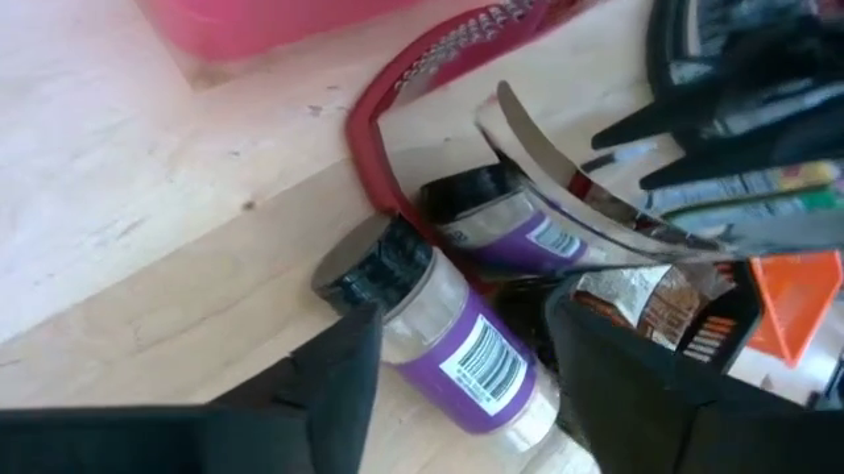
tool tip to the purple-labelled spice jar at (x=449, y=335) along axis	0.04 m
